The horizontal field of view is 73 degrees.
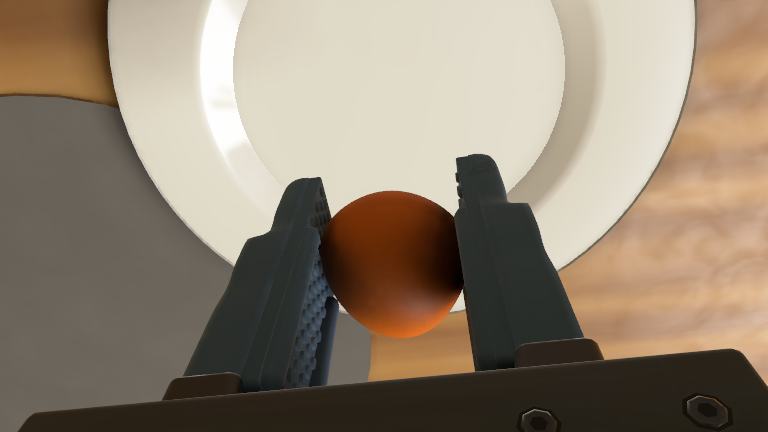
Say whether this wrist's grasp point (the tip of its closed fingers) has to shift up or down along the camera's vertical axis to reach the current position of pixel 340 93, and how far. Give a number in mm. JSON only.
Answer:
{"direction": "up", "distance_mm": 57}

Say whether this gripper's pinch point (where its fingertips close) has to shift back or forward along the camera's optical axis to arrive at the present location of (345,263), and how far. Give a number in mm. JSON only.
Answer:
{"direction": "back", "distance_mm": 29}

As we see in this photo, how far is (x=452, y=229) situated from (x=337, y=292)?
0.033m

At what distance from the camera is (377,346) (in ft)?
1.127

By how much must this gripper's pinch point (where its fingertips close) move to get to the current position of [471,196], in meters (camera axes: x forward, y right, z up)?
(-0.030, 0.018, 0.002)

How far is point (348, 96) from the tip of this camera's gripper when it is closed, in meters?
0.114

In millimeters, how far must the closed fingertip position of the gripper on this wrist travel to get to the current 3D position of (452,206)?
132

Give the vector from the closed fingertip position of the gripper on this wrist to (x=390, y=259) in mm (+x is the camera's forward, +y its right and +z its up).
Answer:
(-32, -2, -13)

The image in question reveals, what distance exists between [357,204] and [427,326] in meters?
0.035

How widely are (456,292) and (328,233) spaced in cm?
3.6

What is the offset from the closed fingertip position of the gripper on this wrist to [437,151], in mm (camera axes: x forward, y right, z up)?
(111, 24, 31)

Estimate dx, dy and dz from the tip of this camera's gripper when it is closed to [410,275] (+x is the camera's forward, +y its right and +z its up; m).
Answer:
(-0.031, 0.003, -0.016)

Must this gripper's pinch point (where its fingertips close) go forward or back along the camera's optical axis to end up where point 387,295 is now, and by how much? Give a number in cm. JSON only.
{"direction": "back", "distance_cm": 3.2}

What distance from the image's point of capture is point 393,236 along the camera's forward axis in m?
0.124

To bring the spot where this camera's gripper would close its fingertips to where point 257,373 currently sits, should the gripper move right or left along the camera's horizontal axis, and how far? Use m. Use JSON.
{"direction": "left", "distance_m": 0.024}

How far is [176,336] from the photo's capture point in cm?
34.2

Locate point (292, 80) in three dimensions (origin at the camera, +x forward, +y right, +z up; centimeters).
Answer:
(24.8, -4.4, 6.5)

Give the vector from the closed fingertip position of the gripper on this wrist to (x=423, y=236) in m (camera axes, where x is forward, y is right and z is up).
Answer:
(-0.027, 0.006, -0.007)

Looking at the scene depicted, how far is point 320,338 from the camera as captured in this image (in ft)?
0.404

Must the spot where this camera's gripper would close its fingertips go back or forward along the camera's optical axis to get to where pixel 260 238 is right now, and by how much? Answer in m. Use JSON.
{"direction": "back", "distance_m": 0.031}
